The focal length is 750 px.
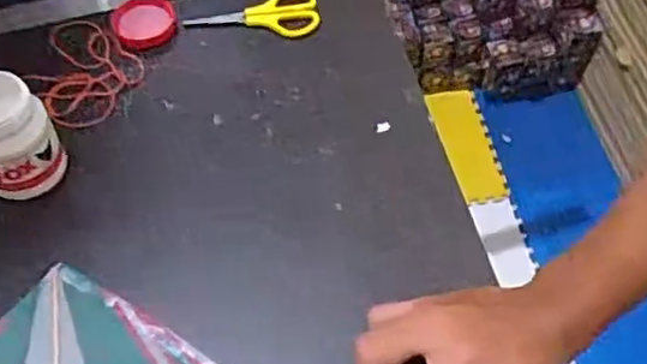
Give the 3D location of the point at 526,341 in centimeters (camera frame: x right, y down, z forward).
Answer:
(11.5, 9.1, 42.8)

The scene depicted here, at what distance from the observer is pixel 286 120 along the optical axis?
586mm

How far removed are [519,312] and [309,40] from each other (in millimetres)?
301

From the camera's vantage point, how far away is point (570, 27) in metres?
1.363

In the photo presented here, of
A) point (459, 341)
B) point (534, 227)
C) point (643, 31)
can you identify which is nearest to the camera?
point (459, 341)

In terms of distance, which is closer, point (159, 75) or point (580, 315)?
point (580, 315)

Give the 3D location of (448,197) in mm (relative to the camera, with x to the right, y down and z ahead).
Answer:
(91, 11, 550)

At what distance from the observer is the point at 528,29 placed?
4.536 ft

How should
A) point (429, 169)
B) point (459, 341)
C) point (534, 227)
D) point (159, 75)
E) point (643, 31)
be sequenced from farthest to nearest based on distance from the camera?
1. point (534, 227)
2. point (643, 31)
3. point (159, 75)
4. point (429, 169)
5. point (459, 341)

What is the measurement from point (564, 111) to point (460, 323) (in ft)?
3.715

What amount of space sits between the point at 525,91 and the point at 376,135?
0.978 meters

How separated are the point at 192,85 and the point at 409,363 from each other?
0.300 m

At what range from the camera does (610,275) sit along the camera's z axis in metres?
0.444

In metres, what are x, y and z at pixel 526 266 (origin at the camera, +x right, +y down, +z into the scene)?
(0.359, 0.149, 1.335)

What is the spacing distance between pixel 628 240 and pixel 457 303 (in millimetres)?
105

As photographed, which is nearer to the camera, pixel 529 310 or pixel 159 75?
pixel 529 310

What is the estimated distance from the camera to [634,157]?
1.343m

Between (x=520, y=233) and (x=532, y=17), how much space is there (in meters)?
0.397

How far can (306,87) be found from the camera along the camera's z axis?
601mm

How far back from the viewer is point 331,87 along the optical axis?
0.601 metres

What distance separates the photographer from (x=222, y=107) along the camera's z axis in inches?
23.45

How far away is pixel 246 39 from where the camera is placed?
25.24 inches

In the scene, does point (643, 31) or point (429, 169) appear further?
point (643, 31)
